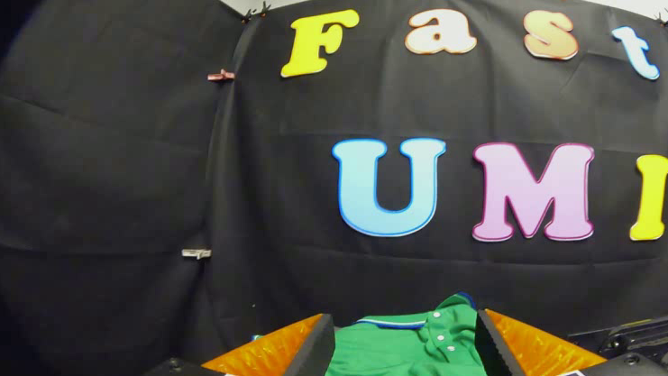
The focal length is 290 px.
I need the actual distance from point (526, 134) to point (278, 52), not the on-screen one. Somewhere around 95.1 cm.
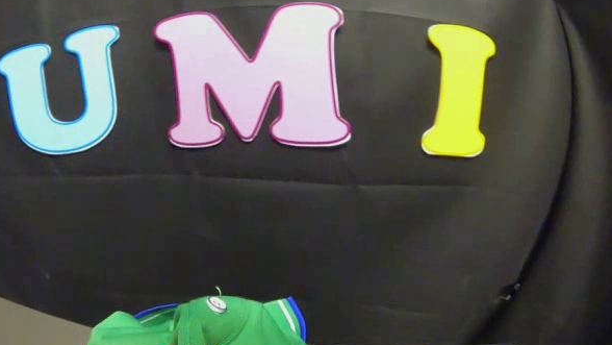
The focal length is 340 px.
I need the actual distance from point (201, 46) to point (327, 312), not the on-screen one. Somewhere around 79.0 cm.
